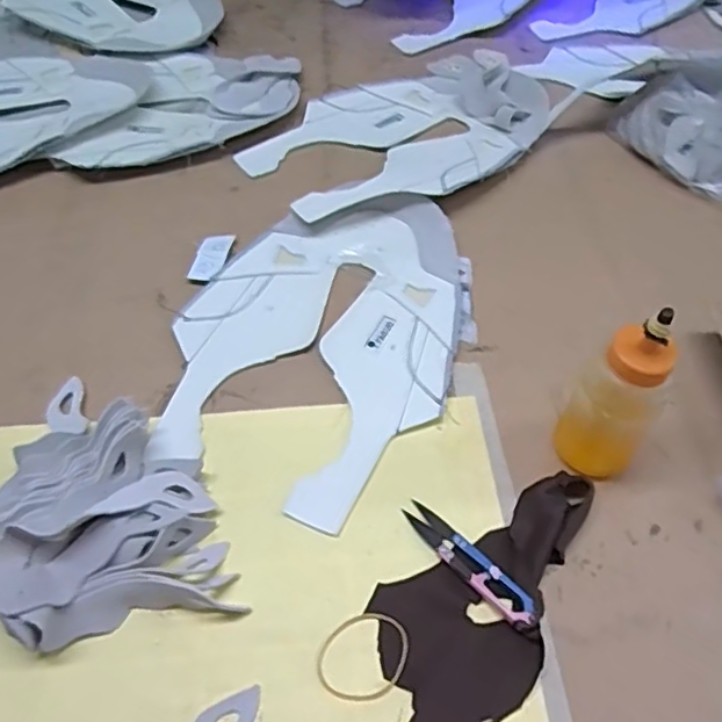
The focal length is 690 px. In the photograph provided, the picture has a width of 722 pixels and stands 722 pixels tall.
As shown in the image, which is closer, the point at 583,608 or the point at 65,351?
the point at 583,608

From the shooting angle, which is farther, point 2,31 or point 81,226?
point 2,31

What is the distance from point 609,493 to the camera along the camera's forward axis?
0.44 meters

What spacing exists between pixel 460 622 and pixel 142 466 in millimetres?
211

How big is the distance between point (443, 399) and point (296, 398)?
0.10m

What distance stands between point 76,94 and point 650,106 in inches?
20.70

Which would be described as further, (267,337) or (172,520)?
(267,337)

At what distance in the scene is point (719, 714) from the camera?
369mm

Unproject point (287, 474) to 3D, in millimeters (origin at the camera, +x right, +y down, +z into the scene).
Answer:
(-48, 73, 447)

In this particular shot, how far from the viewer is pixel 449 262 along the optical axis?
1.787ft

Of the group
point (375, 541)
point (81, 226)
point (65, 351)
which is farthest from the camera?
point (81, 226)

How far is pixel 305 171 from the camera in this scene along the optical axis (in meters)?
0.62

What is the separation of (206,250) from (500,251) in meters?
0.24

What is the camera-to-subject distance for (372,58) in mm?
727

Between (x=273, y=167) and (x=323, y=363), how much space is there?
0.22 meters

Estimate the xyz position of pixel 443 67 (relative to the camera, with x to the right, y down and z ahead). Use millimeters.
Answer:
(85, -299, 707)

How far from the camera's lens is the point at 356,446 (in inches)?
18.04

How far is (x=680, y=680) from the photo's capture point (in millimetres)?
379

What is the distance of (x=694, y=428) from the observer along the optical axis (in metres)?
0.46

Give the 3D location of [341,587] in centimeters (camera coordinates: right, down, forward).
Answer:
(-1.1, 13.3, 40.5)

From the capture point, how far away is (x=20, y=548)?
0.38 metres

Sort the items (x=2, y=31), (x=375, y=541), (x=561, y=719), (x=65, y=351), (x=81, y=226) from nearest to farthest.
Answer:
(x=561, y=719), (x=375, y=541), (x=65, y=351), (x=81, y=226), (x=2, y=31)

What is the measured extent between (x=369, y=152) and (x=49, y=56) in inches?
13.54
